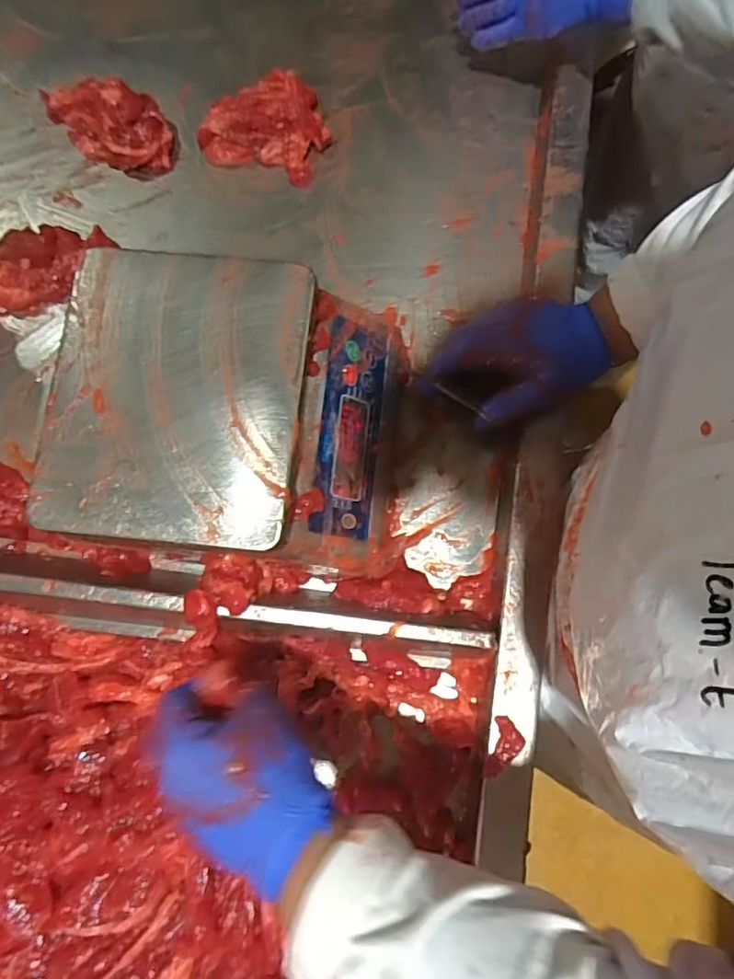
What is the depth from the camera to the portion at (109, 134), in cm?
57.8
